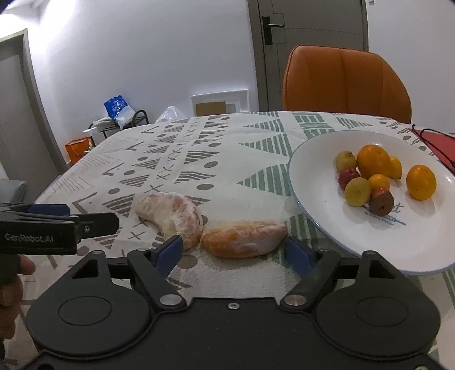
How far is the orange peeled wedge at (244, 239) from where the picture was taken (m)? I'd say 0.154 m.
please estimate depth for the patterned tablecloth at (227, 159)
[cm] I'd say 27.5 cm.
